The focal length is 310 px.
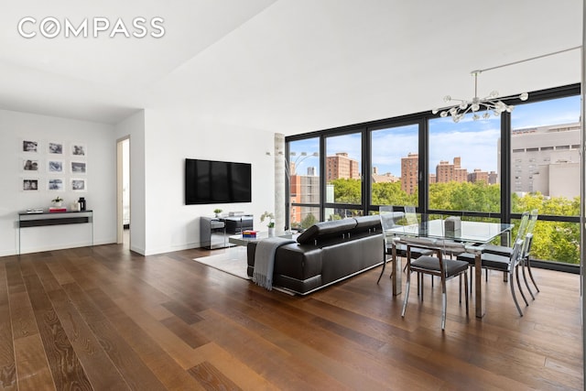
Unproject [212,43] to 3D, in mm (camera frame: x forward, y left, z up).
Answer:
(2688, 701, 1330)

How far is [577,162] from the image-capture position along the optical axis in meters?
4.29

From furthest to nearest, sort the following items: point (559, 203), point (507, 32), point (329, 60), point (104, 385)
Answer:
point (559, 203) > point (329, 60) > point (507, 32) > point (104, 385)

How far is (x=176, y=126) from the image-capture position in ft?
19.0

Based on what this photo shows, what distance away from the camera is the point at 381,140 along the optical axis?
6.31 m

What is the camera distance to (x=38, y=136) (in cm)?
564

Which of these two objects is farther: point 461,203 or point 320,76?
point 461,203

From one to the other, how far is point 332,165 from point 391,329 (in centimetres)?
505

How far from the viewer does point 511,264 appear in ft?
9.53

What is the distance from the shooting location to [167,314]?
2.88m

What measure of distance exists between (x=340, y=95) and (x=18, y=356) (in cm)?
446

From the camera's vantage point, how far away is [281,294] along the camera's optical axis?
3.43 meters

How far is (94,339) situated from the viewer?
242 cm

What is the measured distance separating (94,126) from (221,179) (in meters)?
2.75

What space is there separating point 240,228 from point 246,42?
385cm

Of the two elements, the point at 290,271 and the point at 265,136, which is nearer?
the point at 290,271

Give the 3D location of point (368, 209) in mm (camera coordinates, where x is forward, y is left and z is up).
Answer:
(6465, -1590, -289)

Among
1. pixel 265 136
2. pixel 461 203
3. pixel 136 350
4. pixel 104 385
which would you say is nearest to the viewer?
pixel 104 385

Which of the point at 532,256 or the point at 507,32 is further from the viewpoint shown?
the point at 532,256

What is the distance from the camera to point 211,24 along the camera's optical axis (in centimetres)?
238

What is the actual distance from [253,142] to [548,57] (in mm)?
5333

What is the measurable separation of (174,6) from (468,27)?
94.7 inches

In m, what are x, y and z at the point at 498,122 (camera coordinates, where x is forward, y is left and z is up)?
(4.86, -3.25, 1.16)
